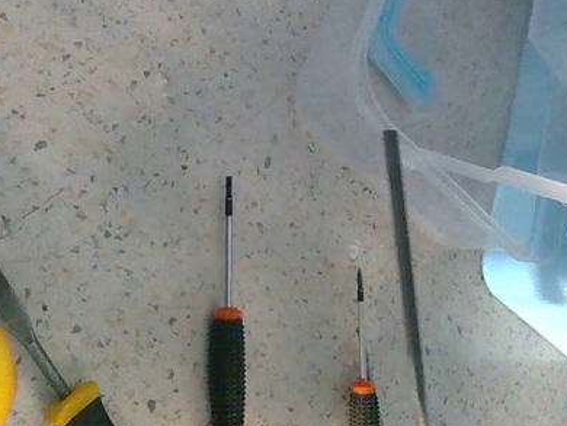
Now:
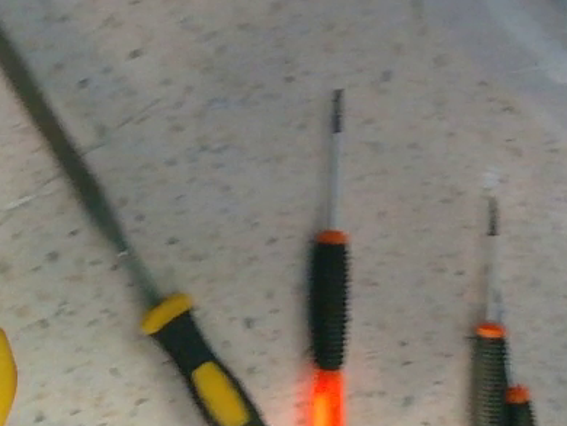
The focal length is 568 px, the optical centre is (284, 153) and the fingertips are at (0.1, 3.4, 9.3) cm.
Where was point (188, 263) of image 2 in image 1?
[92, 351]
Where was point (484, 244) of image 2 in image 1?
[353, 310]
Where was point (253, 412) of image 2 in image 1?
out of view
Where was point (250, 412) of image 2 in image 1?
out of view
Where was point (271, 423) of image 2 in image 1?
out of view
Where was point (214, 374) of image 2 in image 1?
out of view
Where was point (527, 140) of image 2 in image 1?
[382, 215]
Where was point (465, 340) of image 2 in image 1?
[342, 399]
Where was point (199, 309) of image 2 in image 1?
[104, 396]
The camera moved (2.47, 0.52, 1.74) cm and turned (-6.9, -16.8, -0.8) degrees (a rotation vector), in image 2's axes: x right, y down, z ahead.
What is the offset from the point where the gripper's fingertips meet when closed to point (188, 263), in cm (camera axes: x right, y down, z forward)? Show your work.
Match in image 1: (92, 351)
Lens distortion: small
With the camera's turn undone = (92, 351) rotated by (6.9, 16.8, 0.8) degrees = (267, 267)
Disparity in x = 267 - 188 = 79 px
Pixels from centre = 267 - 284 = -17 px
Depth = (focal length * move right - pixels from centre * move ahead) / disparity = (568 * 2.47 - (-17) * 1.74) / 79 = (1402.96 - (-29.58)) / 79 = 1432.54 / 79 = 18.1 cm
Right of the camera = (x - centre x) * depth / focal length = (188 - 284) * 18.1 / 568 = -3.1 cm
Down from the camera = (y - centre y) * depth / focal length = (263 - 153) * 18.1 / 568 = 3.5 cm
Offset = (right, down, depth) - fingertips = (-3.1, 3.5, 18.1) - (0.1, 3.4, 9.3) = (-3.2, 0.1, 8.8) cm
Between the fingers? no
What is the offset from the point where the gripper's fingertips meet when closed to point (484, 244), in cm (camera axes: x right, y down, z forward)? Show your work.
Match in image 1: (353, 310)
Lens distortion: small
With the camera's turn undone = (353, 310) rotated by (6.9, 16.8, 0.8) degrees = (527, 250)
Disparity in x = 527 - 484 = 43 px
Pixels from centre = 527 - 284 = 243 px
Depth = (focal length * move right - pixels from centre * move ahead) / disparity = (568 * 2.47 - 243 * 1.74) / 43 = (1402.96 - 422.82) / 43 = 980.14 / 43 = 22.8 cm
Right of the camera = (x - centre x) * depth / focal length = (484 - 284) * 22.8 / 568 = 8.0 cm
Down from the camera = (y - centre y) * depth / focal length = (244 - 153) * 22.8 / 568 = 3.7 cm
Offset = (right, down, depth) - fingertips = (8.0, 3.7, 22.8) - (0.1, 3.4, 9.3) = (7.9, 0.3, 13.5) cm
Between the fingers? no
